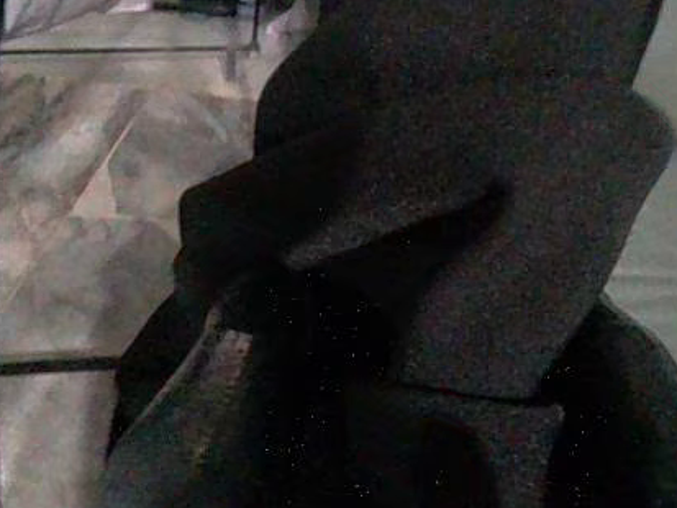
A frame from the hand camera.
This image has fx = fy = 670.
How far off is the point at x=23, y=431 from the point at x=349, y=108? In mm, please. 794 millimetres.
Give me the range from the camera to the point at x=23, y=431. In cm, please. 75.8 centimetres.
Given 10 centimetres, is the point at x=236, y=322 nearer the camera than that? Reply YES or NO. YES.
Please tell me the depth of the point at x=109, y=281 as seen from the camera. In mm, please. 892 millimetres.
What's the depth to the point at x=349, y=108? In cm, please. 8.5 centimetres.
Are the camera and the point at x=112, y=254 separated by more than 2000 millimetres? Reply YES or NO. NO.
